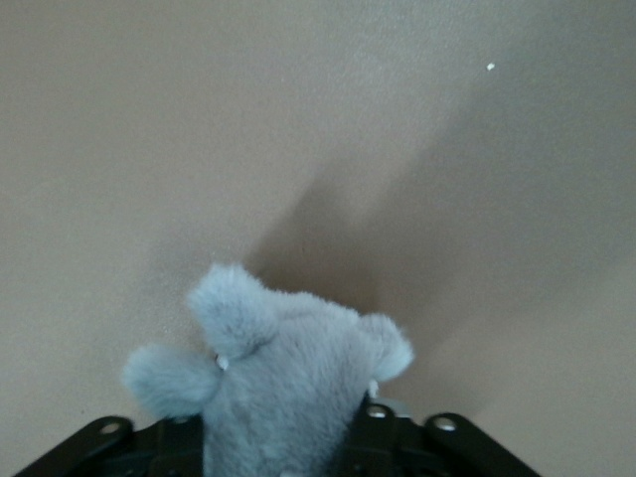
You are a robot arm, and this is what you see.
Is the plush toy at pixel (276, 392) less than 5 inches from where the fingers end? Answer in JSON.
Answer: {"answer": true}
